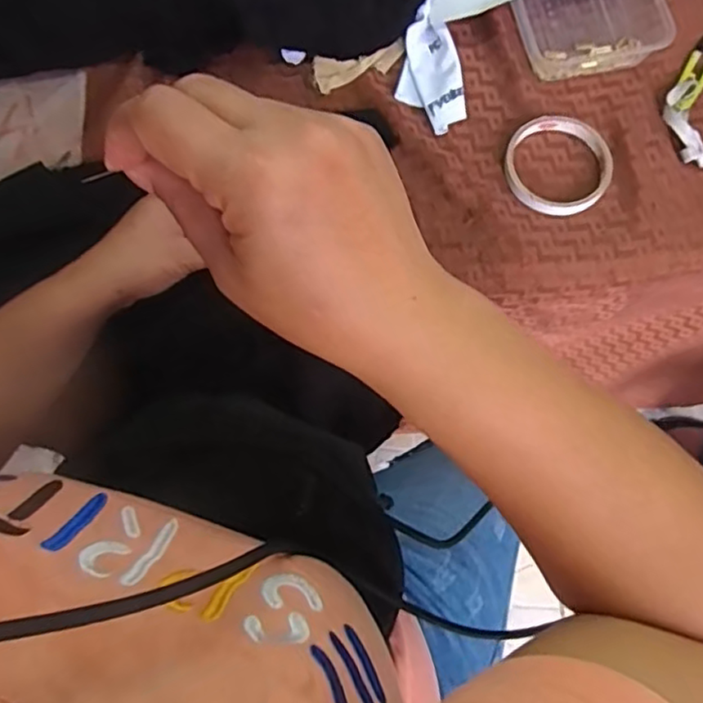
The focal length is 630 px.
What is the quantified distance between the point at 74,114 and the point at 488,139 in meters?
0.353

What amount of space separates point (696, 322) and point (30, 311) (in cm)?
64.1

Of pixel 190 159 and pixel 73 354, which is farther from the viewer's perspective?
pixel 73 354

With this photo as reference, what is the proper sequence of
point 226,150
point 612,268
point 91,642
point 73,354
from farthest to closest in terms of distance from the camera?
1. point 612,268
2. point 73,354
3. point 91,642
4. point 226,150

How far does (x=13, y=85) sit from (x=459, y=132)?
38.7cm

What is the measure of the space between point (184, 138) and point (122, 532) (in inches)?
7.35

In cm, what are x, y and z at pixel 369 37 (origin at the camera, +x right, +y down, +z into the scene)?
(1.5, -26.6, 53.6)

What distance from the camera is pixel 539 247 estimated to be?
1.614 ft

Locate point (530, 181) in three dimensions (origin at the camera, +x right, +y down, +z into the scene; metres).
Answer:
(0.147, -0.139, 0.520)

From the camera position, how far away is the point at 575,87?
542mm

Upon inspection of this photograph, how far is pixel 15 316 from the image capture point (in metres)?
0.413

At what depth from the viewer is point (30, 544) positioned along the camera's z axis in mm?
266

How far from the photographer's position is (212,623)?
249mm

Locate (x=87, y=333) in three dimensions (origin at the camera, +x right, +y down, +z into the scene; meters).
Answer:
(-0.180, -0.012, 0.431)

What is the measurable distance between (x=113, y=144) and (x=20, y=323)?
25.1 cm

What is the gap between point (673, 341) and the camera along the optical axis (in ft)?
2.373

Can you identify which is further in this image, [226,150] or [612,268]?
[612,268]

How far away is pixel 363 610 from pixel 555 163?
15.53 inches

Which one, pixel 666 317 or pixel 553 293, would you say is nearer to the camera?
pixel 553 293

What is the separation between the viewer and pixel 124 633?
9.60 inches

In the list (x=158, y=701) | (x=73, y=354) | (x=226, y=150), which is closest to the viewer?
(x=226, y=150)

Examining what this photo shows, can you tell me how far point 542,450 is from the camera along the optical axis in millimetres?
219

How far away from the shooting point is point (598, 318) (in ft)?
1.927
